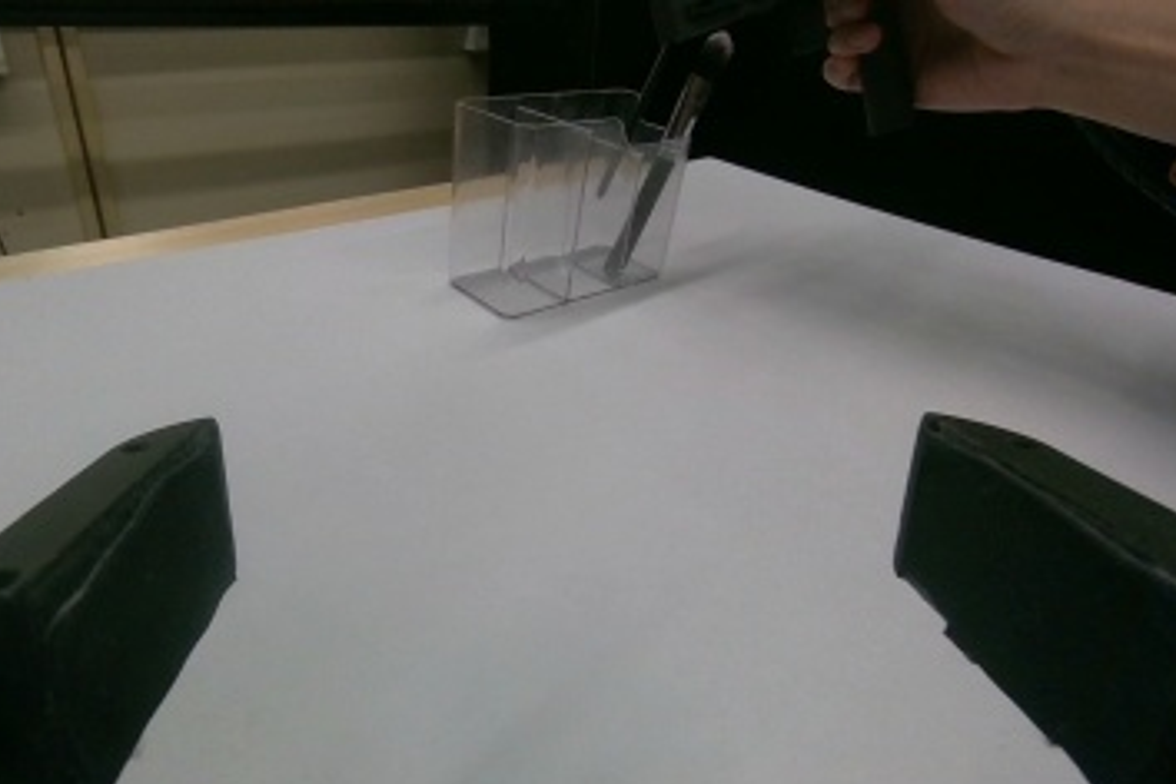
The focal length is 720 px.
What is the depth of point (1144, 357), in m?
0.404
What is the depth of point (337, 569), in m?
0.227
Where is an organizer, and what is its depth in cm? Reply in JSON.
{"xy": [529, 217], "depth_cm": 35.7}
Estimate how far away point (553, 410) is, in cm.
31.3
